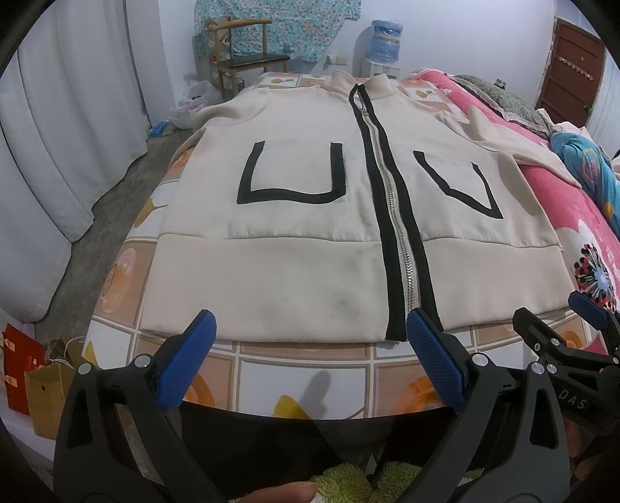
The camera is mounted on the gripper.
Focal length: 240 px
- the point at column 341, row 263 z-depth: 19.2 cm
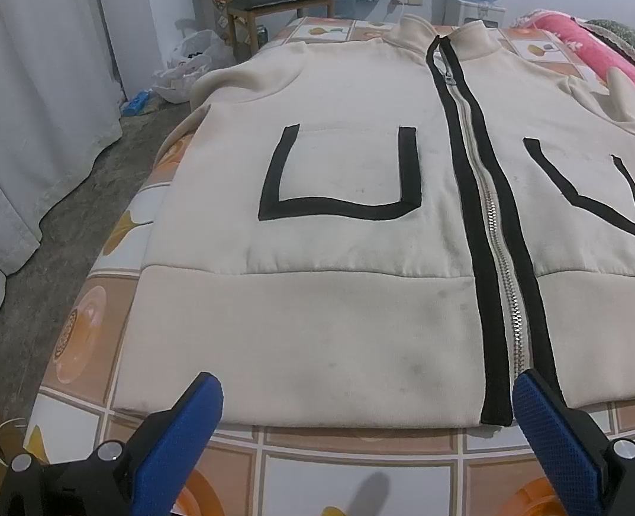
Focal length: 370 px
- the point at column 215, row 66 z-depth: 152.5 cm
